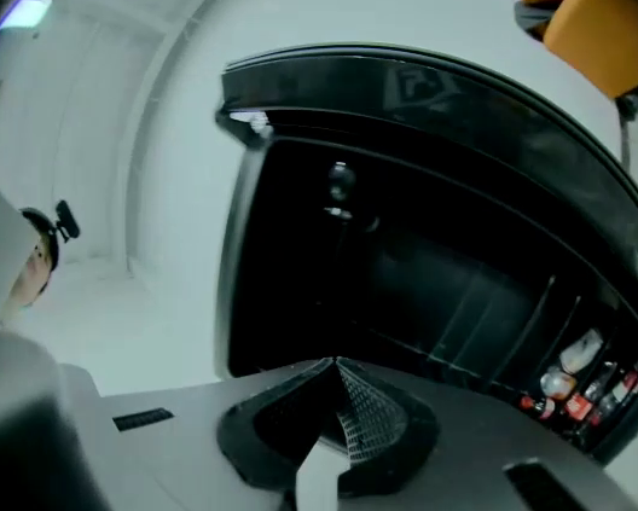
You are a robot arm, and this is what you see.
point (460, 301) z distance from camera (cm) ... 34.0
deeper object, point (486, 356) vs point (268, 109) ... point (486, 356)
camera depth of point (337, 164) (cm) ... 16.3
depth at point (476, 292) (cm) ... 32.6
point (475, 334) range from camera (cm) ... 33.4
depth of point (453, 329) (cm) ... 35.2
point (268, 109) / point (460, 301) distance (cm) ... 47.9
